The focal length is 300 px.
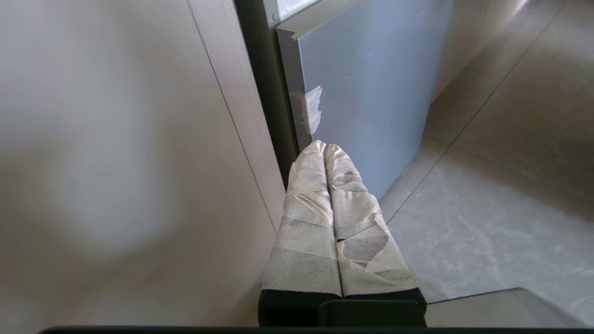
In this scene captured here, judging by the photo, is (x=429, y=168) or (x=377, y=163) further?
(x=429, y=168)

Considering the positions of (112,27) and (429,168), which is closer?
(112,27)

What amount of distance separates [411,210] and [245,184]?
724 millimetres

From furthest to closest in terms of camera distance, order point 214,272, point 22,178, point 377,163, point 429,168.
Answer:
point 429,168
point 377,163
point 214,272
point 22,178

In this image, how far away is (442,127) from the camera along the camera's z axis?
4.474 feet

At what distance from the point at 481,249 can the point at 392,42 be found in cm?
75.8

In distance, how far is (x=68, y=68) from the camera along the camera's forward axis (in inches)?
12.71

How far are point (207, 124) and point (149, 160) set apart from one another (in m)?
0.108

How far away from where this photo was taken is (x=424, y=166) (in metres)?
1.241

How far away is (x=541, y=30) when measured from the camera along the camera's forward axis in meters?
1.741

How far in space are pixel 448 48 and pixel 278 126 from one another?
3.070 ft

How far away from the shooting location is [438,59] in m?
0.923

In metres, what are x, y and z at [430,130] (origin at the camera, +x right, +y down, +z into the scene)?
(0.588, -0.169, 1.358)

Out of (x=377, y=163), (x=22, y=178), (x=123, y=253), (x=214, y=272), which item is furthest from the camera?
(x=377, y=163)

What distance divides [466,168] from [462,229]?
0.924 feet

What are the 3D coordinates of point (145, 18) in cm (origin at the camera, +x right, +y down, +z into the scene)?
(-18.2, -17.9, 36.4)

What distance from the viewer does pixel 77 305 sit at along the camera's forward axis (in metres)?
0.466

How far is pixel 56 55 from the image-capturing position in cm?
31.1

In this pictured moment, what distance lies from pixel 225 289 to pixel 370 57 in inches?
25.62

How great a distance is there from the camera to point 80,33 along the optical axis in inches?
12.57

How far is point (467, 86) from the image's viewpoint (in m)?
1.515

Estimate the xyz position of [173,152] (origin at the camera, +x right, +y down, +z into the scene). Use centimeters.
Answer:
(-19.1, -2.5, 47.0)

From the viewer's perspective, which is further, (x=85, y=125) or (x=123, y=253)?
(x=123, y=253)
